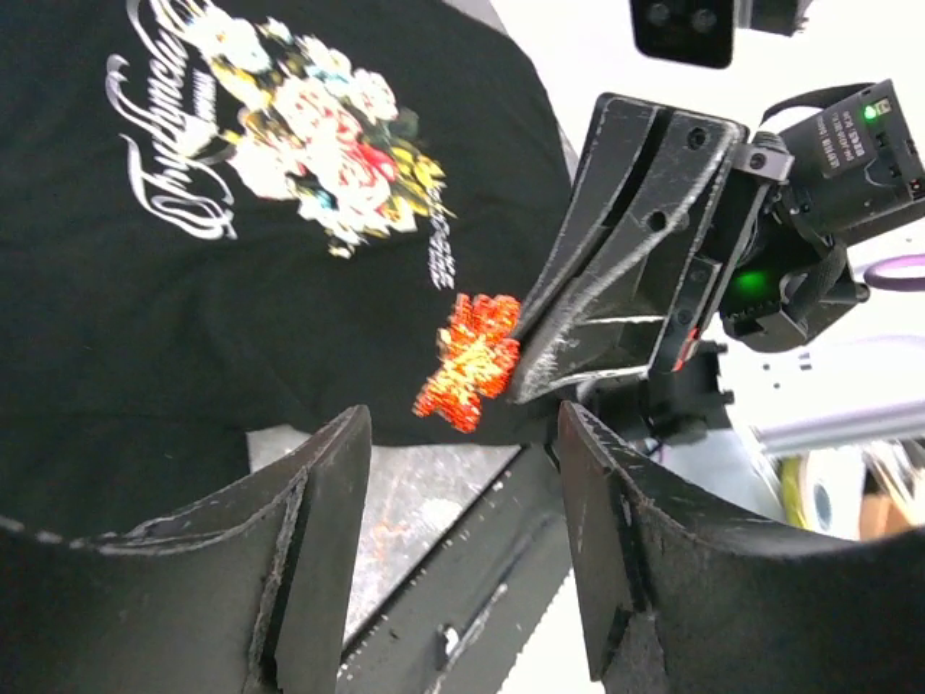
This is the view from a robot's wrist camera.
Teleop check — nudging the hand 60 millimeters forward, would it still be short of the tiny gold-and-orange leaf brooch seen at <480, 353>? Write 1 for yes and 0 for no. 0
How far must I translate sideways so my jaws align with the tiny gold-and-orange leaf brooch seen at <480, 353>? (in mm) 5 millimeters right
